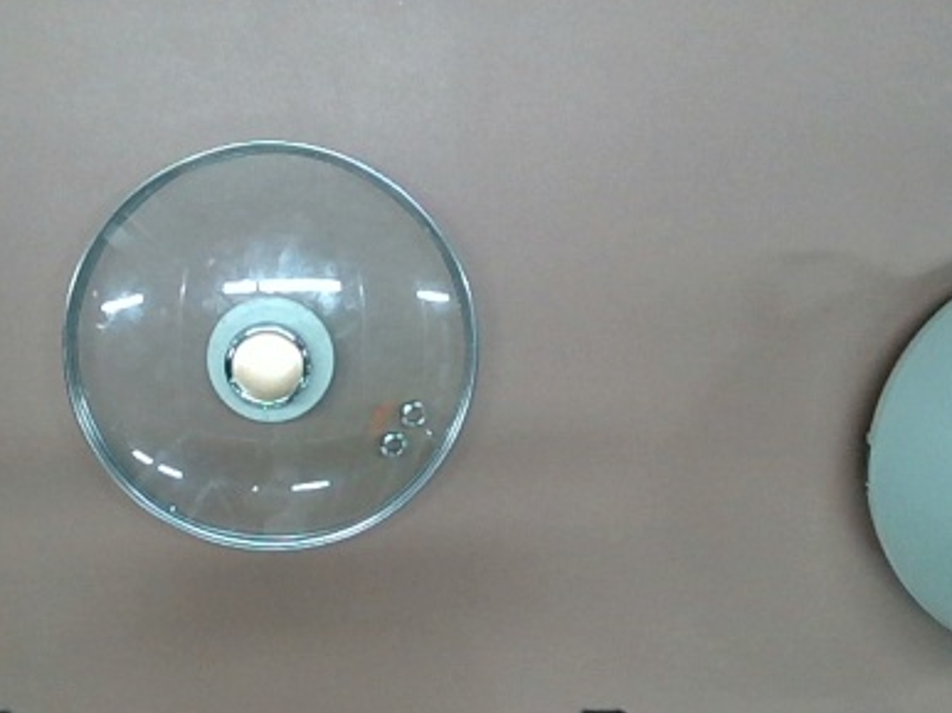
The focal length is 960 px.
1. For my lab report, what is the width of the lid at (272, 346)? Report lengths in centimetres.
23.8 cm
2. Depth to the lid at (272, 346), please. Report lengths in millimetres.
515 mm
